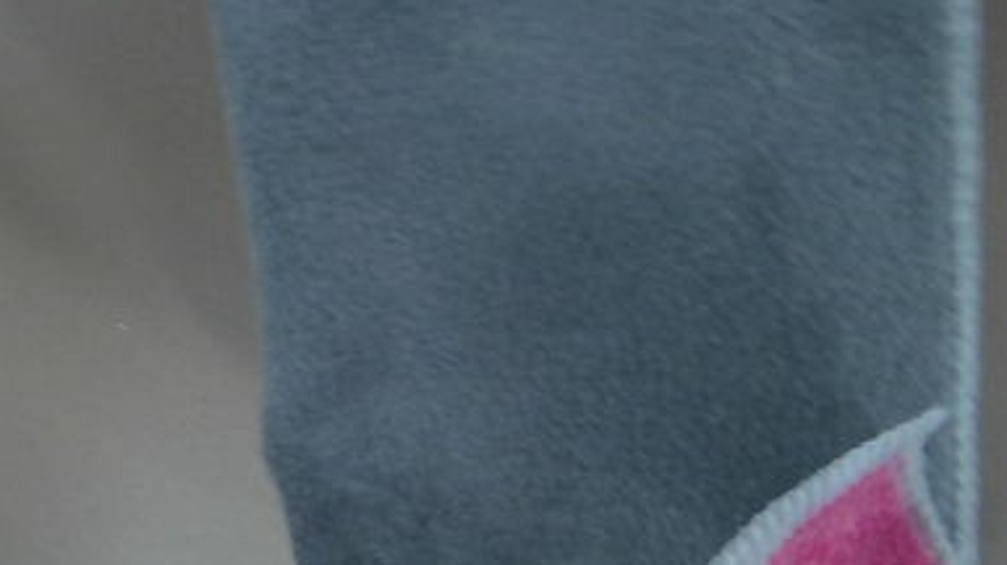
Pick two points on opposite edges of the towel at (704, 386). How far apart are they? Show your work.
Real size ≈ 13.6 cm
Edges: (265, 444), (975, 351)
Size in pixels = √((975 − 265)² + (444 − 351)²) = 716 px
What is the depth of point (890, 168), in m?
0.196
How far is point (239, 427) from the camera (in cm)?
26.0
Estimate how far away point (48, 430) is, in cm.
28.4
